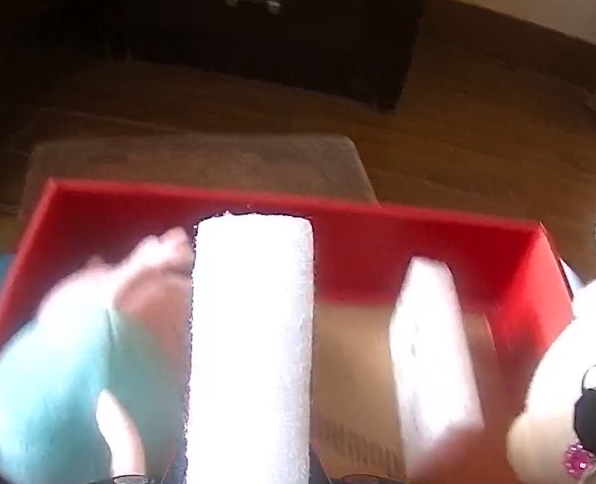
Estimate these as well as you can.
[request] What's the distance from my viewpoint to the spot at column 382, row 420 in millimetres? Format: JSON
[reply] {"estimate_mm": 312}
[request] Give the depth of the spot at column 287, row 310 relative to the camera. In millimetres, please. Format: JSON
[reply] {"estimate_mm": 95}
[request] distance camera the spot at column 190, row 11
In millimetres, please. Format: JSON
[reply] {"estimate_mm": 991}
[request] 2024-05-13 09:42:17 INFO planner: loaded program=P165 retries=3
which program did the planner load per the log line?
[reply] P165
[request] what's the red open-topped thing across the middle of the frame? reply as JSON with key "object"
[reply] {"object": "box"}
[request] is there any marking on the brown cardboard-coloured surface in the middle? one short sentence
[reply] Yes, there's a blurry patch of dark printed marks near its lower part.
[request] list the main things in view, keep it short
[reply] red box, white foam pieces, plush toys, wood floor, dark furniture
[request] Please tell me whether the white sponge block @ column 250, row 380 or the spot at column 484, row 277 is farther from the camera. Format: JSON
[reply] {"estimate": "spot at column 484, row 277"}
